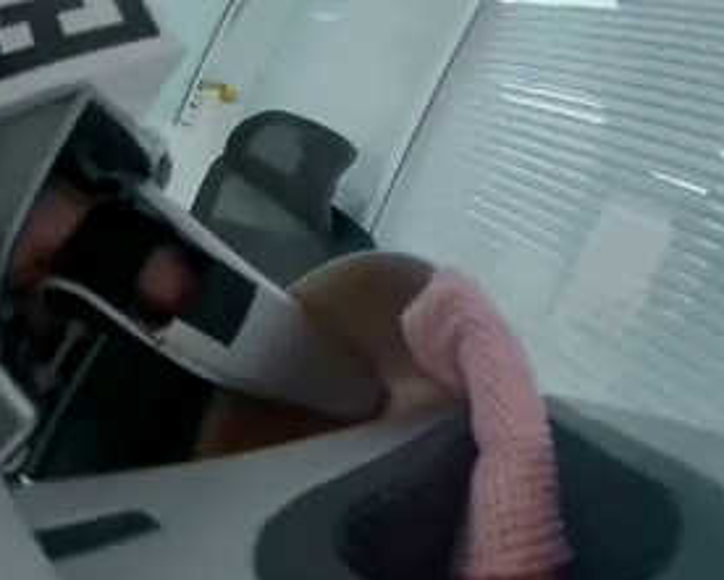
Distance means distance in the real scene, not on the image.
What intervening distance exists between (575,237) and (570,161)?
0.332ft

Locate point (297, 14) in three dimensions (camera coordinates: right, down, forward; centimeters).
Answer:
(-30.7, -98.5, 131.5)

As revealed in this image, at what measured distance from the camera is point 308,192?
2.371 ft

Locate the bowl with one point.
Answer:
[321,321]

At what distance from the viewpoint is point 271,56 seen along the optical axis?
4.635 ft

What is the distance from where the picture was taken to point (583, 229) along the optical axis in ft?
1.349

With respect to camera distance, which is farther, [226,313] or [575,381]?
[575,381]

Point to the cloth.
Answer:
(497, 457)

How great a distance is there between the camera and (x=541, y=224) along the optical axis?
0.459 metres

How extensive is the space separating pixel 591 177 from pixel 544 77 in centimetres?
18.0

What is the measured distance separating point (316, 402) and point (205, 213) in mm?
876

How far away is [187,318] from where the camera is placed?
0.321ft

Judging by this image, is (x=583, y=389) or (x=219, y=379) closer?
(x=219, y=379)

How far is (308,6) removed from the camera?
1246 millimetres

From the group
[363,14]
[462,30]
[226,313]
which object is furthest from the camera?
[363,14]

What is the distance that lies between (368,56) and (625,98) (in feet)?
2.109

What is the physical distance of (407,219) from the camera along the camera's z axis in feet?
2.189

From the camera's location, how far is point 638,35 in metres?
0.342

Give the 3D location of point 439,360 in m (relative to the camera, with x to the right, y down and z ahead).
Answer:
(0.021, 0.021, 0.116)
